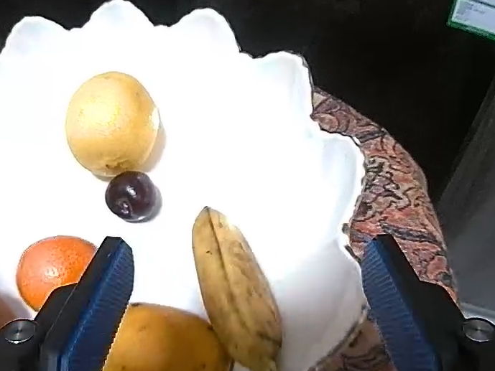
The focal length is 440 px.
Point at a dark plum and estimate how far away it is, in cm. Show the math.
Location: (133, 196)
Opposite edges: (133, 171), (133, 222)
Span in the image = 222 − 171 = 51 px
Actual span ≈ 2.7 cm
Depth = focal length × actual span ÷ span in the image = 440 × 2.7 ÷ 51 = 23.3 cm
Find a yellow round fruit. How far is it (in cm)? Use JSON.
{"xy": [112, 122], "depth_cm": 22.4}
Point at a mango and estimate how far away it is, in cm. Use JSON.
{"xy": [162, 357], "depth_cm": 15.7}
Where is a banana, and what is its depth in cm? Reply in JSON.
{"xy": [236, 299], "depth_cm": 16.9}
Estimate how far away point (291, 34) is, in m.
0.350
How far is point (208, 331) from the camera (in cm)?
16.8
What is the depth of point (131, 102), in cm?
23.0
